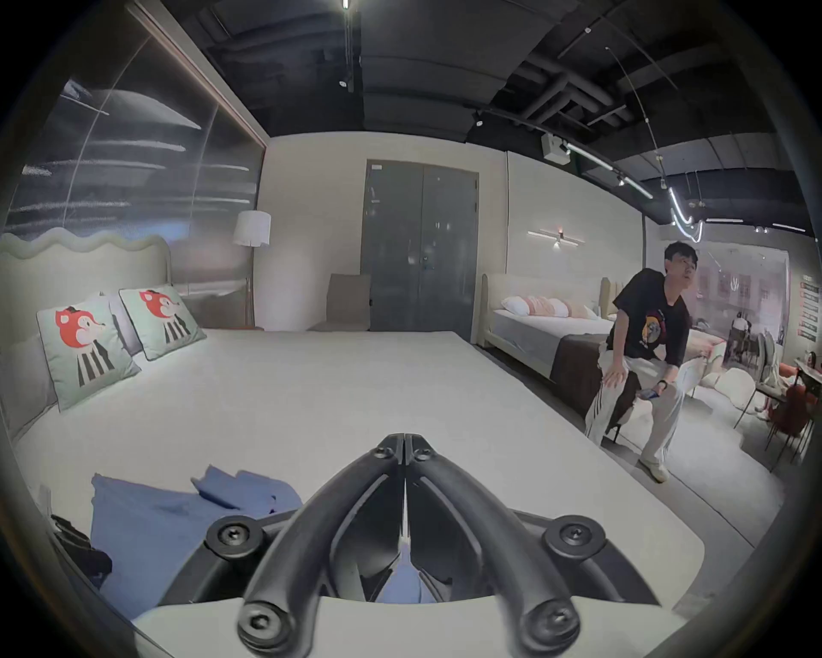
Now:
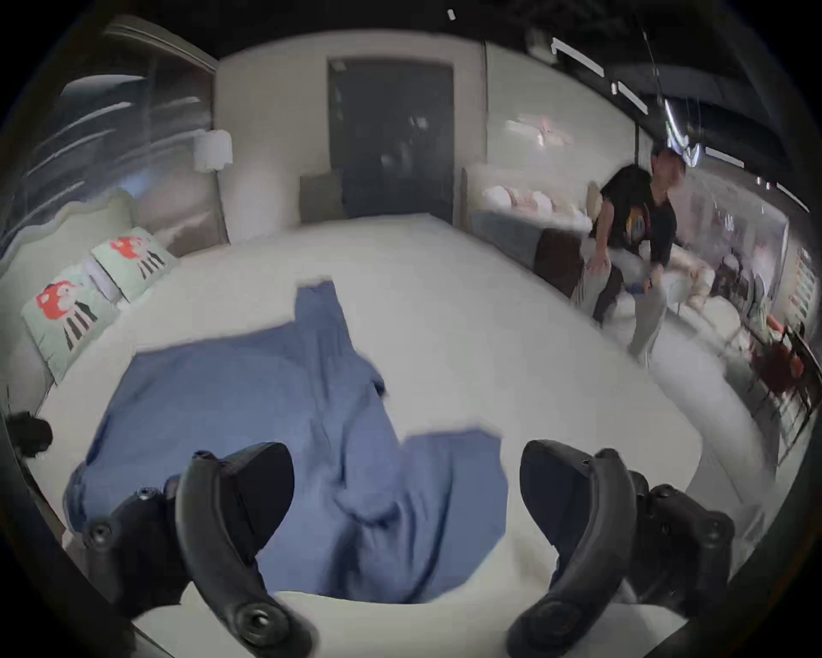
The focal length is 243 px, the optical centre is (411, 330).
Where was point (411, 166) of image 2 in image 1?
[435, 272]
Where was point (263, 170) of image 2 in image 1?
[296, 257]
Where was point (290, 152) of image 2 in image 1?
[324, 244]
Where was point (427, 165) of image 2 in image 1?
[450, 271]
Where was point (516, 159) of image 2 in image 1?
[533, 264]
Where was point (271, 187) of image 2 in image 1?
[302, 275]
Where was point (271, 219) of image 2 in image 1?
[298, 306]
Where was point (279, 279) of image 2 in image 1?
[309, 402]
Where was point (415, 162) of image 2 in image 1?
[440, 268]
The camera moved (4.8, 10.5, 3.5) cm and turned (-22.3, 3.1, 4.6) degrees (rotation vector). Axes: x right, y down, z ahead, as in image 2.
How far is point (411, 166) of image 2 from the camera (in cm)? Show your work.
Same point in image 1: (435, 272)
Lens distortion: too large to triangulate
Estimated depth ≈ 240.9 cm
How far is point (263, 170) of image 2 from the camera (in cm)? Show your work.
Same point in image 1: (296, 257)
Lens distortion: too large to triangulate
Estimated depth ≈ 197.9 cm
